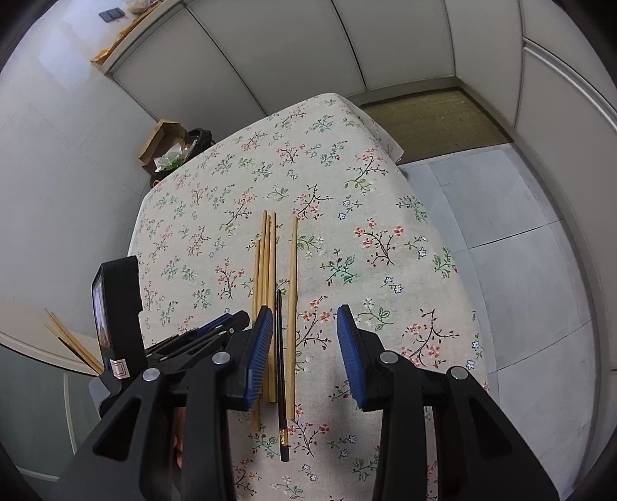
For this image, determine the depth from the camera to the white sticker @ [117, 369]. 10 centimeters.
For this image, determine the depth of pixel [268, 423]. 21 centimeters.
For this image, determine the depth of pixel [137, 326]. 12 centimeters.
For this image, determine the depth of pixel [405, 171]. 64 centimeters.
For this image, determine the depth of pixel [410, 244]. 23 centimeters.
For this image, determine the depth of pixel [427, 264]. 21 centimeters.
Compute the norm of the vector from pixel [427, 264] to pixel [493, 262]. 40 centimeters.
